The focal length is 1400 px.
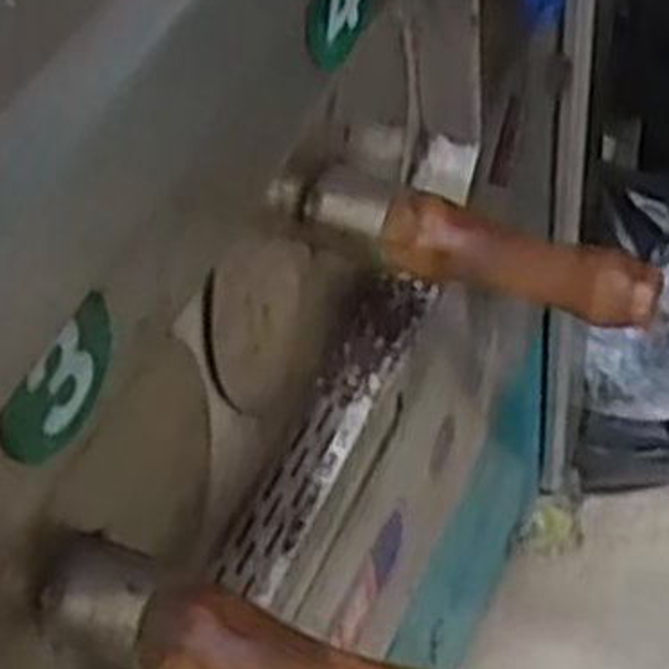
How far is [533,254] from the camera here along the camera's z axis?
22.56 inches

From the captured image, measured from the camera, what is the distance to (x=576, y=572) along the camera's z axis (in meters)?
1.244

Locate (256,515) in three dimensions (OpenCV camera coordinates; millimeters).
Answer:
(-34, 80, 637)

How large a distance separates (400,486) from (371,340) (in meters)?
0.110

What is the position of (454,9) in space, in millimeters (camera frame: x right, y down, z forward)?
(55, -150, 639)

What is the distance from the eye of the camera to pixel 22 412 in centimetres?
38.3

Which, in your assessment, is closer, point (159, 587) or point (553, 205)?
point (159, 587)

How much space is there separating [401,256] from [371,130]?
0.155m

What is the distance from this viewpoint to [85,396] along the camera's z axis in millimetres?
398

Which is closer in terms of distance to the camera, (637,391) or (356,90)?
(356,90)

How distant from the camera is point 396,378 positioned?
0.684 m

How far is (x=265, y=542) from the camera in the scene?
0.628 metres

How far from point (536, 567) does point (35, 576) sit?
816mm

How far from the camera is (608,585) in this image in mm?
1224

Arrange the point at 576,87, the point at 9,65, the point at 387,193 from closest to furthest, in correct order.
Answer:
1. the point at 9,65
2. the point at 387,193
3. the point at 576,87

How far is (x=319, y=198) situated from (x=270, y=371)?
80 mm

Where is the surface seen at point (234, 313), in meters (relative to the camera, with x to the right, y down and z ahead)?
(-0.039, -0.008, 0.563)

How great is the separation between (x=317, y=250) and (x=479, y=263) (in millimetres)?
76

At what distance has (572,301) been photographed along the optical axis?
56.8 cm

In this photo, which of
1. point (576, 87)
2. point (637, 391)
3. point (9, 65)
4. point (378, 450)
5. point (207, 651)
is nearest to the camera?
point (9, 65)

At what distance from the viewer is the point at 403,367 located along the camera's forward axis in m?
0.693

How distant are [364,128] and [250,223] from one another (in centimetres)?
13.0
